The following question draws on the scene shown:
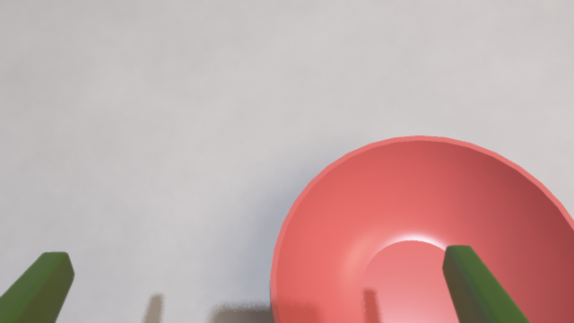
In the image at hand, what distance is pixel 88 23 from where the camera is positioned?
1.289 feet

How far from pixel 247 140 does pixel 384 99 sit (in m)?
0.10

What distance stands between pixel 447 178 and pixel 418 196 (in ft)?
0.07

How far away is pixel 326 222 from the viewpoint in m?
0.28

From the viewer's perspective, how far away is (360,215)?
11.37 inches

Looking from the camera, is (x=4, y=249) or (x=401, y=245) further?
(x=4, y=249)

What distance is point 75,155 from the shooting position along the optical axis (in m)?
0.34

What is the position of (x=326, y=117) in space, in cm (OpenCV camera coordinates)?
(2.8, -3.1, 33.4)

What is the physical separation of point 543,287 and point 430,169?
3.32 inches

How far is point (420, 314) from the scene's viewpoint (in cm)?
27.3

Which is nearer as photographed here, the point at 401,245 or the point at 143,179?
the point at 401,245

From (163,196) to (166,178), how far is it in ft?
0.04

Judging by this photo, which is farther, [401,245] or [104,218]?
[104,218]

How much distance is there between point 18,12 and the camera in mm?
407

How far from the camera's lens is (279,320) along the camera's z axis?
0.767 ft

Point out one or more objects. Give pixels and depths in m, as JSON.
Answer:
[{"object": "bowl", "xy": [404, 229], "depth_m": 0.292}]

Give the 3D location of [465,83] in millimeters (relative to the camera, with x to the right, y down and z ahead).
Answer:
(124, -54, 332)

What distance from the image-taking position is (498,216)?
27.1cm
